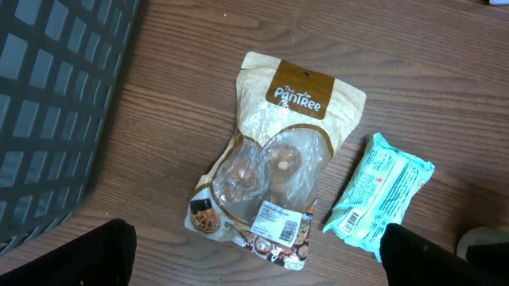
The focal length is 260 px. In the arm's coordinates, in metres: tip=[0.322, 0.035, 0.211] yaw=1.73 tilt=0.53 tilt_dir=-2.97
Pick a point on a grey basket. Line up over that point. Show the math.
Grey basket: pixel (67, 38)
Where the gripper would land: (255, 187)
Gap right in the picture: about -0.142 m
Gap up in the picture: about 0.118 m
Picture right, in the arm's axes = (cos(yaw), sin(yaw)) = (cos(1.73), sin(1.73)) = (-0.159, 0.987)
Picture up, in the arm's axes = (-sin(yaw), cos(yaw)) = (-0.987, -0.159)
Move = gap right * picture right + gap up * picture up = -0.142 * (-0.159, 0.987) + 0.118 * (-0.987, -0.159) = (-0.094, -0.159) m
Goal = tip + move = (0.322, 0.035) + (-0.094, -0.159) = (0.228, -0.124) m
Distance to move = sqrt((-0.094)^2 + (-0.159)^2) = 0.185 m
Lined up before the move (within 0.02 m)? 0.185 >= 0.02, so no
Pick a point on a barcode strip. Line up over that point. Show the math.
Barcode strip: pixel (290, 226)
Where the gripper would land: (255, 187)
Gap right in the picture: about 0.039 m
Gap up in the picture: about -0.041 m
Picture right, in the arm's axes = (cos(yaw), sin(yaw)) = (cos(1.73), sin(1.73)) = (-0.159, 0.987)
Picture up, in the arm's axes = (-sin(yaw), cos(yaw)) = (-0.987, -0.159)
Move = gap right * picture right + gap up * picture up = 0.039 * (-0.159, 0.987) + (-0.041) * (-0.987, -0.159) = (0.034, 0.045) m
Goal = tip + move = (0.322, 0.035) + (0.034, 0.045) = (0.356, 0.080) m
Distance to move = sqrt(0.034^2 + 0.045^2) = 0.056 m
Lined up before the move (within 0.02 m)? 0.056 >= 0.02, so no
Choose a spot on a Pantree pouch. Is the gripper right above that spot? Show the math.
Pantree pouch: pixel (299, 107)
Where the gripper would land: (255, 187)
Gap right in the picture: about 0.047 m
Gap up in the picture: about 0.088 m
Picture right, in the arm's axes = (cos(yaw), sin(yaw)) = (cos(1.73), sin(1.73)) = (-0.159, 0.987)
Picture up, in the arm's axes = (-sin(yaw), cos(yaw)) = (-0.987, -0.159)
Move = gap right * picture right + gap up * picture up = 0.047 * (-0.159, 0.987) + 0.088 * (-0.987, -0.159) = (-0.094, 0.032) m
Goal = tip + move = (0.322, 0.035) + (-0.094, 0.032) = (0.228, 0.067) m
Distance to move = sqrt((-0.094)^2 + 0.032^2) = 0.099 m
Lined up (within 0.02 m)? 0.099 >= 0.02, so no
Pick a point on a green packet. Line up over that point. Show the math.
Green packet: pixel (393, 173)
Where the gripper would land: (255, 187)
Gap right in the picture: about 0.151 m
Gap up in the picture: about 0.016 m
Picture right, in the arm's axes = (cos(yaw), sin(yaw)) = (cos(1.73), sin(1.73)) = (-0.159, 0.987)
Picture up, in the arm's axes = (-sin(yaw), cos(yaw)) = (-0.987, -0.159)
Move = gap right * picture right + gap up * picture up = 0.151 * (-0.159, 0.987) + 0.016 * (-0.987, -0.159) = (-0.040, 0.146) m
Goal = tip + move = (0.322, 0.035) + (-0.040, 0.146) = (0.282, 0.181) m
Distance to move = sqrt((-0.040)^2 + 0.146^2) = 0.151 m
Lined up before the move (within 0.02 m)? 0.151 >= 0.02, so no
